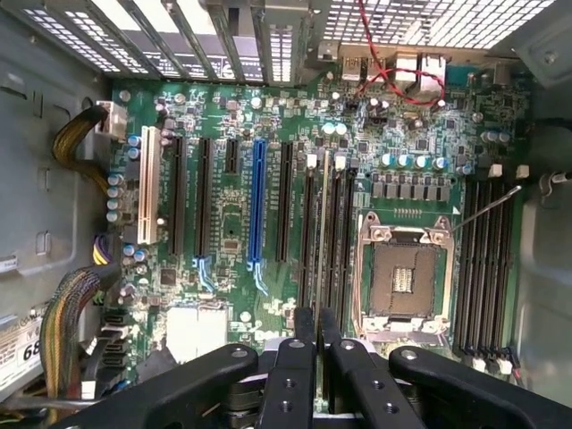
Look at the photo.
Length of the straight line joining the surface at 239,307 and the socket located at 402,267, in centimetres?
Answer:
Just about 13.0 cm.
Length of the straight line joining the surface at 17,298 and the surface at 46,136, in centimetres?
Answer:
Just about 9.5 cm.
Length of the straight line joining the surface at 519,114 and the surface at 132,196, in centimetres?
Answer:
Just about 30.3 cm.
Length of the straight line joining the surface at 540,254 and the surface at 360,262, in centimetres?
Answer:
Just about 13.1 cm.
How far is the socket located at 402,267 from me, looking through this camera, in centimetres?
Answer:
27.1 cm, roughly.
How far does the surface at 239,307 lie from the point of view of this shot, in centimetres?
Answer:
Estimated at 27.1 cm.
